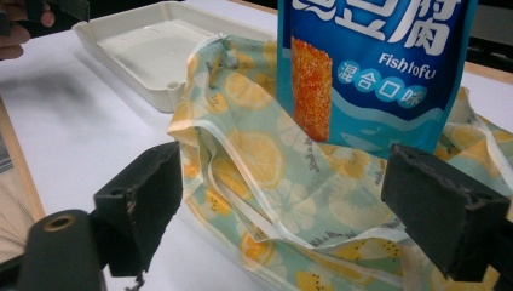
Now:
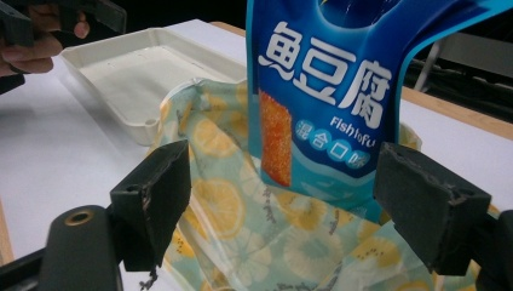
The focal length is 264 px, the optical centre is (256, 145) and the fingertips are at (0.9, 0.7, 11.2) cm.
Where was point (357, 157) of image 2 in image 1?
[412, 93]
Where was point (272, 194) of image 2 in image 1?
[314, 143]
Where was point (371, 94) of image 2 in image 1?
[433, 16]
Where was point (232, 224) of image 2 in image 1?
[272, 176]
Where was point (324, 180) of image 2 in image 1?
[370, 126]
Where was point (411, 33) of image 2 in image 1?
out of view
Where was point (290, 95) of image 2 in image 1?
[332, 35]
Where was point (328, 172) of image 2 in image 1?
[375, 117]
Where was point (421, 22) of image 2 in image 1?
out of view
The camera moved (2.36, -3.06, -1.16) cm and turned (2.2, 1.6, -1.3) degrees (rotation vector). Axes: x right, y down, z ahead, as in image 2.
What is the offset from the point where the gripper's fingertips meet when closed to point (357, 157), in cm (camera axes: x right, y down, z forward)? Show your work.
In image 1: (412, 93)
Lens distortion: small
With the camera's turn undone = (412, 93) rotated by (-2.2, -1.6, 1.3) degrees = (402, 108)
Shift in y = 108 − 157 = -49 px
Pixels from centre = 108 − 145 = -37 px
Depth = (focal length × move down − pixels from centre × move ahead) / shift = (264 × (-3.06) − (-37) × (-1.16)) / (-49) = (-807.84 − 42.92) / (-49) = -850.76 / (-49) = 17.4 cm
Right of the camera = (x − centre x) × depth / focal length = (357 − 256) × 17.4 / 264 = 6.7 cm
Down from the camera = (y − centre y) × depth / focal length = (157 − 145) × 17.4 / 264 = 0.8 cm
From the fingertips = (right, down, depth) − fingertips = (6.7, 0.8, 17.4) − (0.9, 0.7, 11.2) = (5.8, 0.1, 6.2) cm
If I closed now, would that point be between the fingertips? no
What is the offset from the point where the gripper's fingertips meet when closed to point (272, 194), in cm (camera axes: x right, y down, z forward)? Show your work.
In image 1: (314, 143)
Lens distortion: small
With the camera's turn undone = (314, 143) rotated by (-2.2, -1.6, 1.3) degrees = (306, 154)
Shift in y = 154 − 194 = -40 px
Pixels from centre = 154 − 145 = 9 px
Depth = (focal length × move down − pixels from centre × move ahead) / shift = (264 × (-3.06) − 9 × (-1.16)) / (-40) = (-807.84 − (-10.44)) / (-40) = -797.4 / (-40) = 19.9 cm
Right of the camera = (x − centre x) × depth / focal length = (272 − 256) × 19.9 / 264 = 1.2 cm
Down from the camera = (y − centre y) × depth / focal length = (194 − 145) × 19.9 / 264 = 3.7 cm
From the fingertips = (right, down, depth) − fingertips = (1.2, 3.7, 19.9) − (0.9, 0.7, 11.2) = (0.3, 3.0, 8.7) cm
If I closed now, would that point be between the fingertips? no
